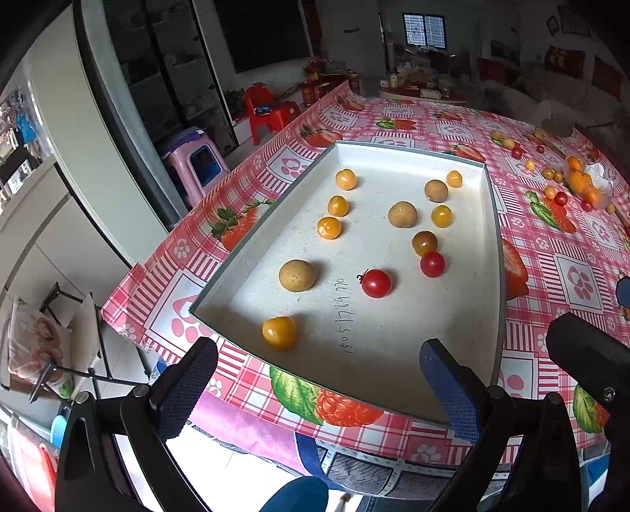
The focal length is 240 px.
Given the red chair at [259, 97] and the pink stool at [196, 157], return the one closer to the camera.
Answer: the pink stool
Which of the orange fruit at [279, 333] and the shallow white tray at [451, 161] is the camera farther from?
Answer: the shallow white tray
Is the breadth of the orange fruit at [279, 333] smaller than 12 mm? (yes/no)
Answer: no
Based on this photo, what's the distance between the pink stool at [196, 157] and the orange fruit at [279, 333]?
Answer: about 140.0 cm
